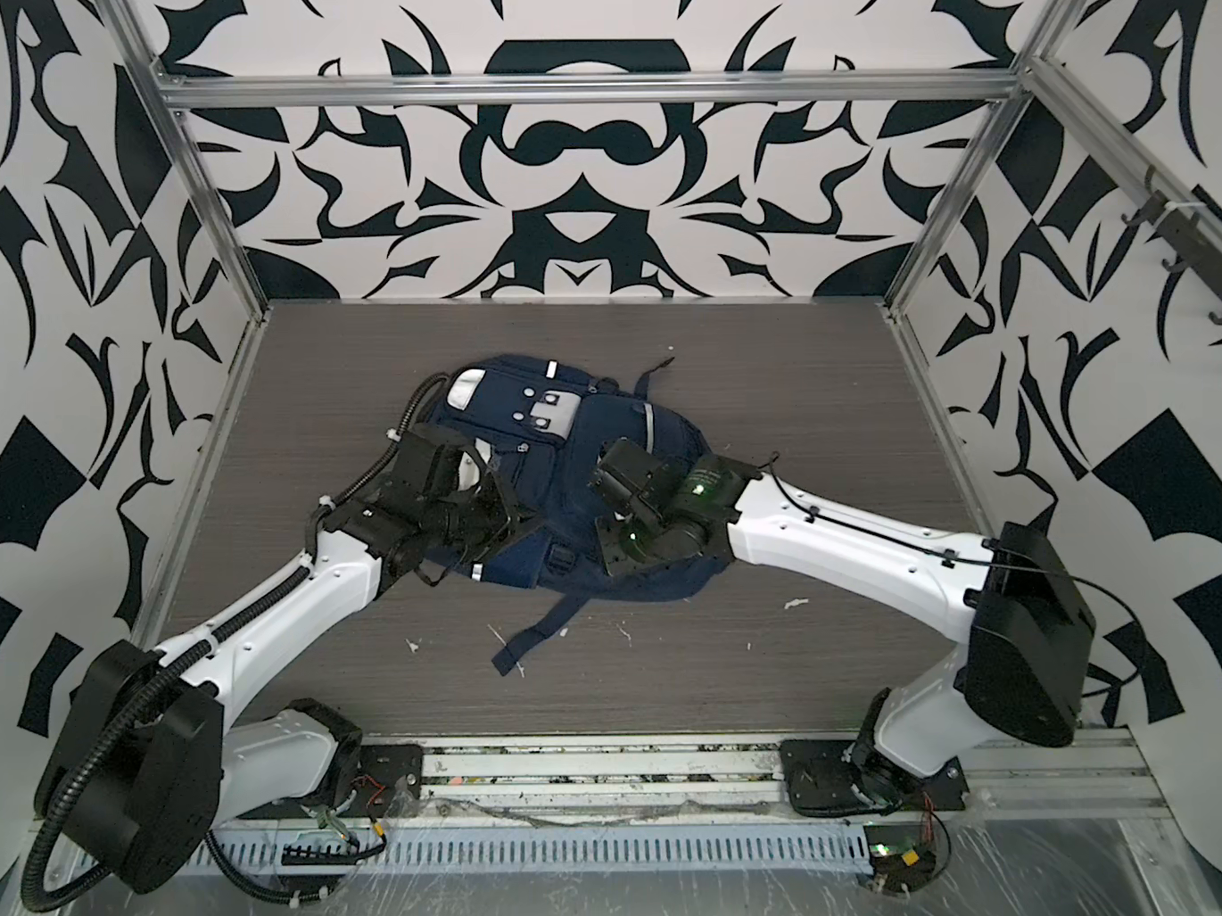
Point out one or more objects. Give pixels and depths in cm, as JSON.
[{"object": "white slotted cable duct", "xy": [699, 845], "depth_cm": 71.9}, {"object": "small green circuit board", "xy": [903, 858], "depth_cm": 71.5}]
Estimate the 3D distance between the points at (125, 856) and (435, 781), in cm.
41.7
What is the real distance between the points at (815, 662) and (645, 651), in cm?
21.4
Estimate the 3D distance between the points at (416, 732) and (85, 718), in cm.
44.2
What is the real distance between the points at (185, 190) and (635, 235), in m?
0.734
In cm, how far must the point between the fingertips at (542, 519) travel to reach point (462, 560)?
11.1
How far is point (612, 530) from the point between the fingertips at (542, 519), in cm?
11.5
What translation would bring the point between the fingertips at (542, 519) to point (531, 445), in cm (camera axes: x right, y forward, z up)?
-1.7, 9.4, 8.0
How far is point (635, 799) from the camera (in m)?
0.744
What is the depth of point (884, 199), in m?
1.136
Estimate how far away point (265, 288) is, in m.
1.277
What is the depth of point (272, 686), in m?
0.500
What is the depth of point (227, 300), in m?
1.242
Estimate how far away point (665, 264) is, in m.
1.237
